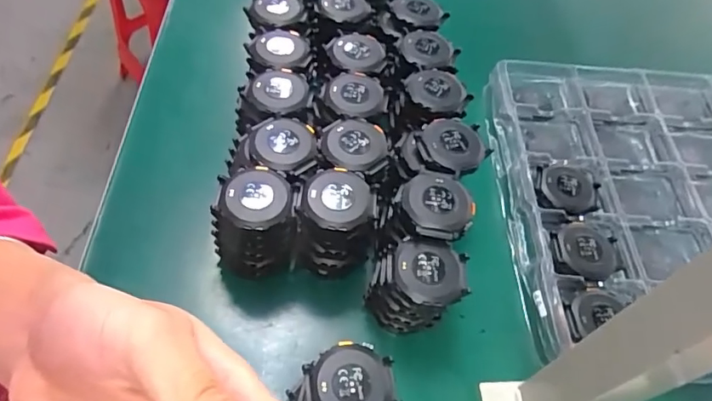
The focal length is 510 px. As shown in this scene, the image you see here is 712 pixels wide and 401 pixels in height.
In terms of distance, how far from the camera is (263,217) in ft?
1.055

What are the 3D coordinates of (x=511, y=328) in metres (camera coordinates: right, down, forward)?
(0.113, 0.093, 0.377)

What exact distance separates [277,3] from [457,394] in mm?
353

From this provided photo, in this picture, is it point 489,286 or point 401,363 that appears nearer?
point 401,363

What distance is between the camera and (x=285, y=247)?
35.9 centimetres

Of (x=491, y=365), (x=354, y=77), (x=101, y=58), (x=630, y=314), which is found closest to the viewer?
(x=630, y=314)

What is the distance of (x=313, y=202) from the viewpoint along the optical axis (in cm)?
33.2

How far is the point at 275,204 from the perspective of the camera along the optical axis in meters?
0.328

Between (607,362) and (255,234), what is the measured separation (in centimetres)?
21.0

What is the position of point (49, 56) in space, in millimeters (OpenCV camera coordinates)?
(-1011, -475, 1625)

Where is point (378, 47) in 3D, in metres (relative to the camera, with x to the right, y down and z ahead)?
(0.019, -0.132, 0.435)

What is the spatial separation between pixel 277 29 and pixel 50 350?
1.112 feet

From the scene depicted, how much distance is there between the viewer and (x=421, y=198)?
0.343 m

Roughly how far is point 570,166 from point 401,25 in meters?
0.196

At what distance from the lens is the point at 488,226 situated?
1.447 ft

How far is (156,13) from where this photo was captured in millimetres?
1196

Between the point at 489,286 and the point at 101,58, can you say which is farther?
the point at 101,58

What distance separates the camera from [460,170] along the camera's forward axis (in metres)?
0.367

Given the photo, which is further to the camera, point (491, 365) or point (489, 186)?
point (489, 186)

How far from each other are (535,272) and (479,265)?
0.043 metres

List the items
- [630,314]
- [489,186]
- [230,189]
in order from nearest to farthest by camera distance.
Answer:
[630,314], [230,189], [489,186]

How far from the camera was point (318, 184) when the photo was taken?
1.117ft

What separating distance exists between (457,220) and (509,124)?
0.184 meters
